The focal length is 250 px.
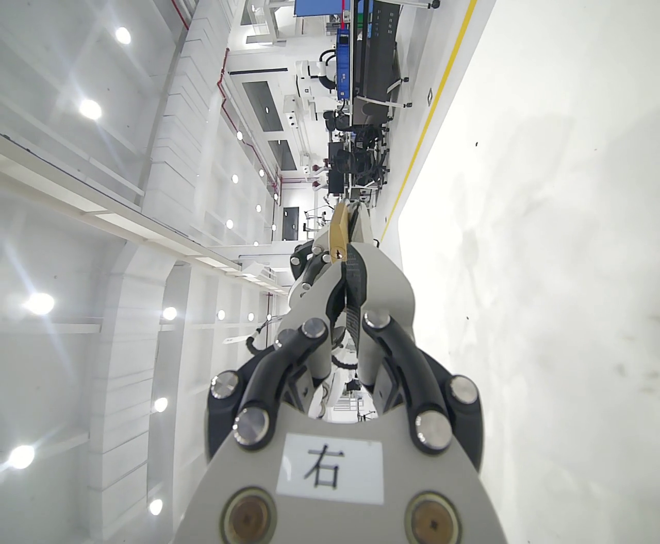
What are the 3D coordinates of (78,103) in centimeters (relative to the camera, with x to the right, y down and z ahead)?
(-330.3, -192.5, 278.0)

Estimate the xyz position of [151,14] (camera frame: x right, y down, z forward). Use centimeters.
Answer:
(-312.4, -404.5, 368.6)

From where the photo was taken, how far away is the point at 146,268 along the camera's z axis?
333.6cm

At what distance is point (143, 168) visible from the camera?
383.1 centimetres

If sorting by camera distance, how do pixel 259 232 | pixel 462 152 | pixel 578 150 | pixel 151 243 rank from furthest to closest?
pixel 259 232, pixel 151 243, pixel 462 152, pixel 578 150

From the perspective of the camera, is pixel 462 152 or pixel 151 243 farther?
pixel 151 243

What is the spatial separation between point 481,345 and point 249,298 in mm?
6611

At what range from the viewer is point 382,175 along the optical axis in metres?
4.588

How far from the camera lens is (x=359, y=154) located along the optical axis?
4.691 m

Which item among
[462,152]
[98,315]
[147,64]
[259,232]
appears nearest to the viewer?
[462,152]

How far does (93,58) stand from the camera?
2.913 m

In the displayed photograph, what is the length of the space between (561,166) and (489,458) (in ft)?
1.113

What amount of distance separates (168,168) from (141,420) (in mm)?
3709

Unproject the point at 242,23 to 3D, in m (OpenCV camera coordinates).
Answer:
(-2.185, -5.395, 5.434)

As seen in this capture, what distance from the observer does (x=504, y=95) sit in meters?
0.229

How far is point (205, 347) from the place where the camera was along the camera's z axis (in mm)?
4639

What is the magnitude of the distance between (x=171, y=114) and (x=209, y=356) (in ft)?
14.539

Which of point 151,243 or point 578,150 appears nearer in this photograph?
point 578,150

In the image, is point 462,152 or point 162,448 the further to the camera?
point 162,448

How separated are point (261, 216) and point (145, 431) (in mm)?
5292

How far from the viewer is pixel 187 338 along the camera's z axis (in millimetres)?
4214

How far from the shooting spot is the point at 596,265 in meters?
0.149

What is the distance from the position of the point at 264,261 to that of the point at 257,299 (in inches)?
70.34
